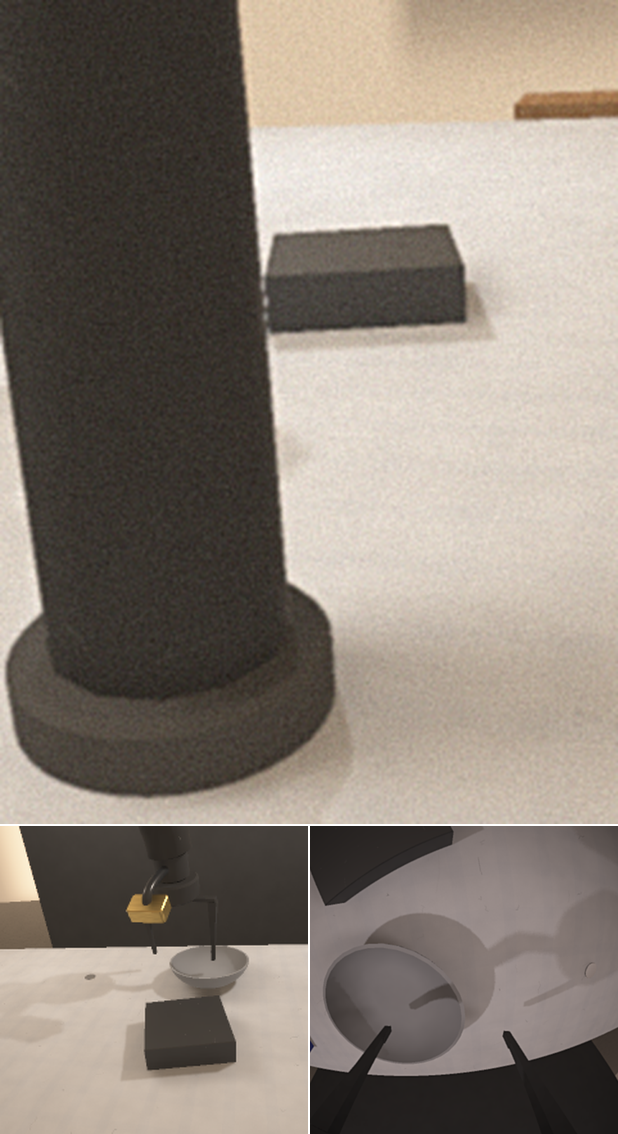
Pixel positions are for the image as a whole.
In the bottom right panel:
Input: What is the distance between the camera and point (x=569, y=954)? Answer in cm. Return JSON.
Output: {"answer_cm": 16.4}
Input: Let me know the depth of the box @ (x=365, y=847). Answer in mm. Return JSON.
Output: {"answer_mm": 76}
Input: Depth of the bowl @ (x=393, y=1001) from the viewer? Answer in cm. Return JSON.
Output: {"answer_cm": 16.5}
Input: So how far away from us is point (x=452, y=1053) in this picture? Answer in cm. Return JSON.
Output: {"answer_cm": 21.7}
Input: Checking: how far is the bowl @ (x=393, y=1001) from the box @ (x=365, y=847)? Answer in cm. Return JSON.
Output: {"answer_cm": 14.4}
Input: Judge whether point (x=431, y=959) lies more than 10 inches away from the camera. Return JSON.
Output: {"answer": false}
